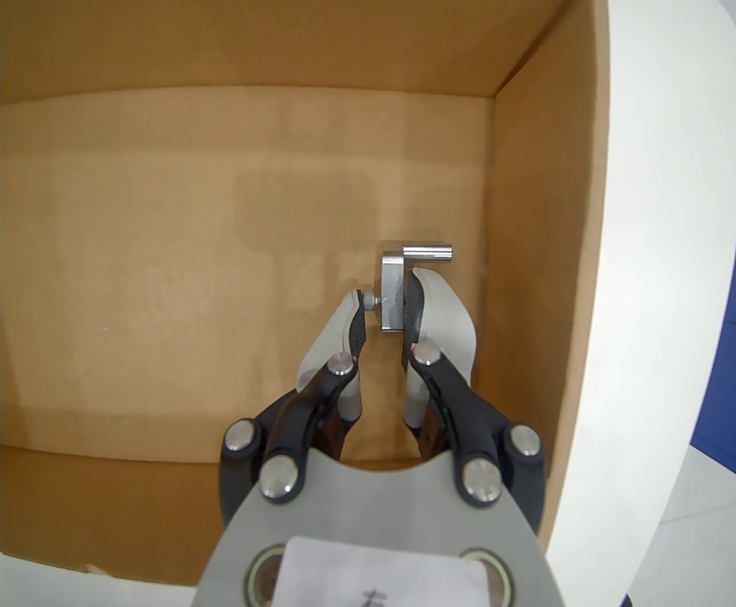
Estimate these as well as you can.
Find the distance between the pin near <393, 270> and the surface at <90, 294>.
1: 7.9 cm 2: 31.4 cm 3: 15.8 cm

3

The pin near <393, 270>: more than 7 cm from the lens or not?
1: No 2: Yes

2

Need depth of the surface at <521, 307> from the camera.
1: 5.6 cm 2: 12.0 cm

2

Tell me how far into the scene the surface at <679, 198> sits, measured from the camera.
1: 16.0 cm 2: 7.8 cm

1

